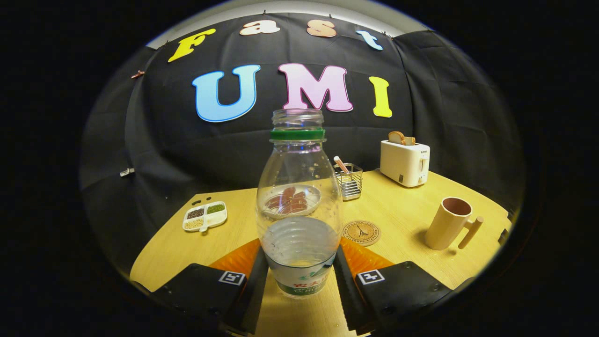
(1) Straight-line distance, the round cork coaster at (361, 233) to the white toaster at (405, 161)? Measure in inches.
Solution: About 14.1 in
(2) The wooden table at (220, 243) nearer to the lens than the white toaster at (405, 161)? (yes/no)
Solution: Yes
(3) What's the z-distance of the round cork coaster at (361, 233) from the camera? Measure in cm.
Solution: About 28.4 cm
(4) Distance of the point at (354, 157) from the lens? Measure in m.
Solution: About 0.751 m
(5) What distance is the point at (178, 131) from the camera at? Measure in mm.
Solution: About 480 mm
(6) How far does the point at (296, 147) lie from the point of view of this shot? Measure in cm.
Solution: About 8.3 cm
